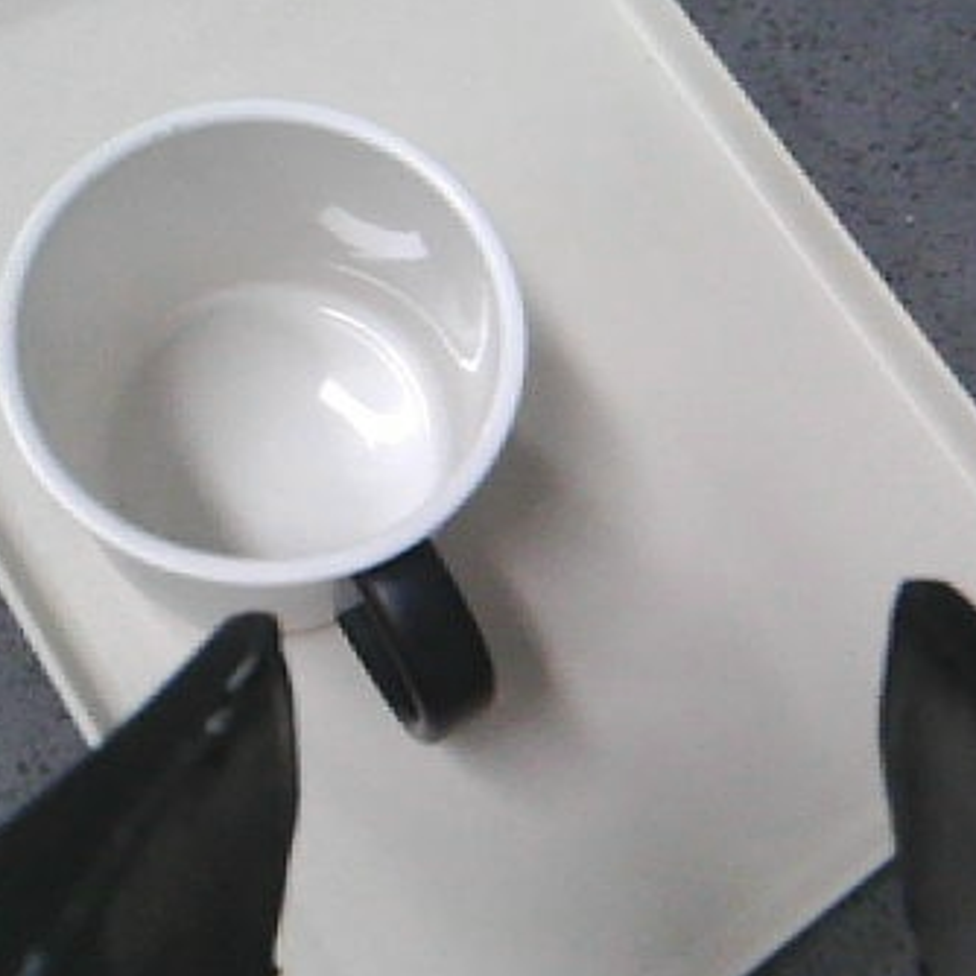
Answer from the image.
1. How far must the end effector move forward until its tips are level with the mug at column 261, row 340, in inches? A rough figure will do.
~9in.
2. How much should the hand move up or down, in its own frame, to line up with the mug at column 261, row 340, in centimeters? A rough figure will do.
5cm down.
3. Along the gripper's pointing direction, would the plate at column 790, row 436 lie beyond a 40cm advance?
No.
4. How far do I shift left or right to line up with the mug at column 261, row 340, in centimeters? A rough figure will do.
8cm to the left.
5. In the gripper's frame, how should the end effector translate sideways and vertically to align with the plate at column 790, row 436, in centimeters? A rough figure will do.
5cm to the right / 8cm down.
